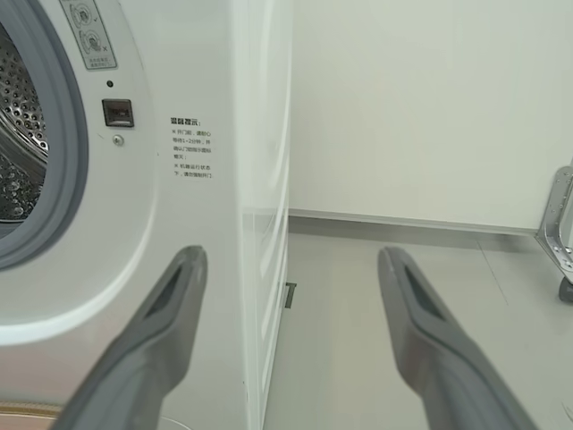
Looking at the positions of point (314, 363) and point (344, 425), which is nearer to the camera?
point (344, 425)

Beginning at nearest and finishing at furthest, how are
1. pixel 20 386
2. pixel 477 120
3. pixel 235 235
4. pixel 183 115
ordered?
pixel 183 115 < pixel 235 235 < pixel 20 386 < pixel 477 120

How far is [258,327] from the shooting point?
43.3cm

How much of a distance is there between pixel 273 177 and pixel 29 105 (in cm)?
39.8

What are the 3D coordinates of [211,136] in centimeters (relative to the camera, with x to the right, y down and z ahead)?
(-4.8, -5.0, 27.9)

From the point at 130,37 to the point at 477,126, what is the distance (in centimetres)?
69.5

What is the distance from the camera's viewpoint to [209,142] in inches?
11.04

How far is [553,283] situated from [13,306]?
2.926ft

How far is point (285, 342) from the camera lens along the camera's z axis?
27.00 inches

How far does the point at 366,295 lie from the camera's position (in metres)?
0.799

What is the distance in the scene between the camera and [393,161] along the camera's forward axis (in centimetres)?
85.4

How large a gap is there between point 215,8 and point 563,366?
709 millimetres

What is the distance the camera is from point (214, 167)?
289 millimetres

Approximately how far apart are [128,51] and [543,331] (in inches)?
29.75

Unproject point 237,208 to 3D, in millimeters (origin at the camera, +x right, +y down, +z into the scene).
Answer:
(-35, -4, 304)

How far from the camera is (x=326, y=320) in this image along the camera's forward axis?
737 millimetres

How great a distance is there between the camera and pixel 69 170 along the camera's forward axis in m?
0.312

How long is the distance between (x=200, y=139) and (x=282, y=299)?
487mm

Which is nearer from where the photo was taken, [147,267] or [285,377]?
[147,267]

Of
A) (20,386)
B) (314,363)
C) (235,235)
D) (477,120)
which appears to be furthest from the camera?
(477,120)

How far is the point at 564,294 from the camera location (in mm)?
800

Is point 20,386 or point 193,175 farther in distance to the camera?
point 20,386

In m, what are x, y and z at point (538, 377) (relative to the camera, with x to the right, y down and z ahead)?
(0.365, 0.236, 0.644)
